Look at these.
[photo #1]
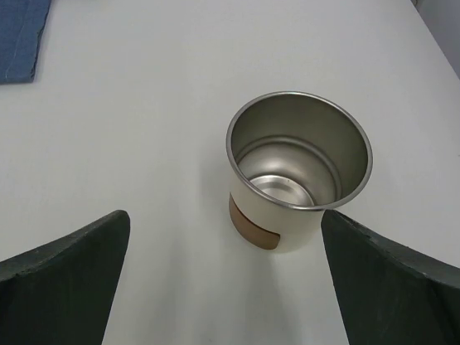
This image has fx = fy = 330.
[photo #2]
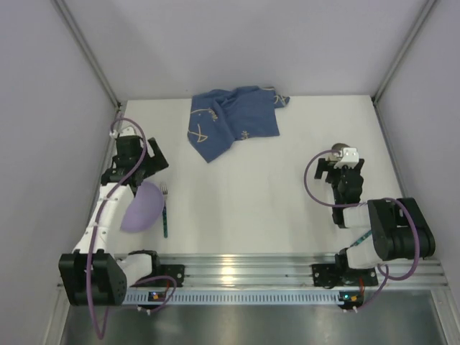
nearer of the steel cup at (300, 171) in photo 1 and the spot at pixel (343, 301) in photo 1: The spot at pixel (343, 301) in photo 1.
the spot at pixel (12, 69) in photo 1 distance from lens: 30 centimetres.
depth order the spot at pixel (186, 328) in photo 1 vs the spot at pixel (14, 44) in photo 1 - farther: The spot at pixel (14, 44) in photo 1.
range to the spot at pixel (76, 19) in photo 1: 35 centimetres.
